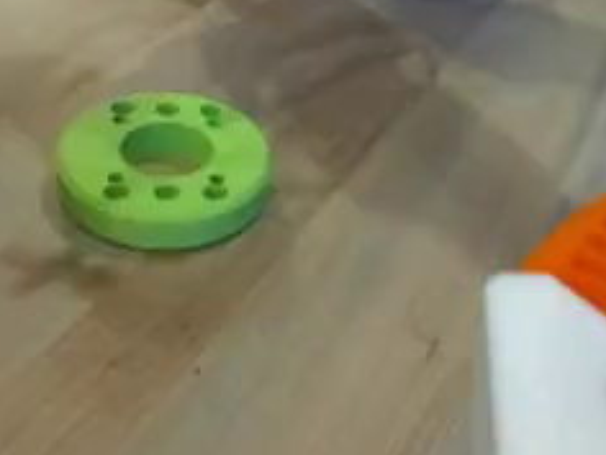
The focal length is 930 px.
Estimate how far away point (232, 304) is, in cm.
36.2
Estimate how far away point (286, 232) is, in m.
0.400
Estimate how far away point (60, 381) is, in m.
0.320
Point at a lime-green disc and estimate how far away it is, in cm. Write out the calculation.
Location: (165, 152)
Opposite edges: (60, 170), (268, 170)
Apparent size = 268 - 60 = 208 px
Physical size ≈ 8.3 cm
Depth = focal length · physical size / apparent size = 930 · 8.3 / 208 = 37.1 cm
